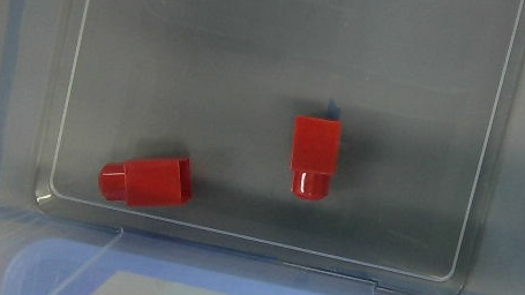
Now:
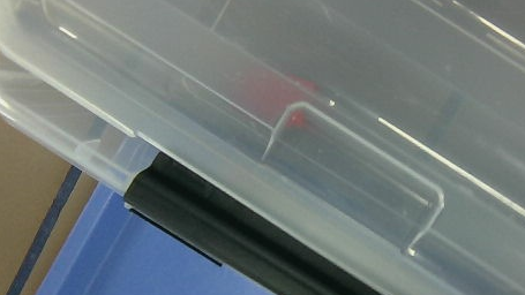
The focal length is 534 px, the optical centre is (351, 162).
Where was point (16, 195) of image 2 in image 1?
out of view
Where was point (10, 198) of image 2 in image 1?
out of view
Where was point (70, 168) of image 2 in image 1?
out of view
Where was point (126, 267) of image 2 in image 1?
out of view
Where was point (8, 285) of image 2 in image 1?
out of view
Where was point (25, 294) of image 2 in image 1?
out of view
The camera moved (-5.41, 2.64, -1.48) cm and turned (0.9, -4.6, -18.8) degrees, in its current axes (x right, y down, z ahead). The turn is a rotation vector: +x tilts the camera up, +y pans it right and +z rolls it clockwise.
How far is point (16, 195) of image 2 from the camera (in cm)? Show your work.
Same point in image 1: out of view, so can't triangulate
Depth by eye ≈ 43.3 cm
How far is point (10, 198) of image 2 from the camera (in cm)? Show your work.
Same point in image 1: out of view, so can't triangulate
Depth by eye ≈ 43.3 cm
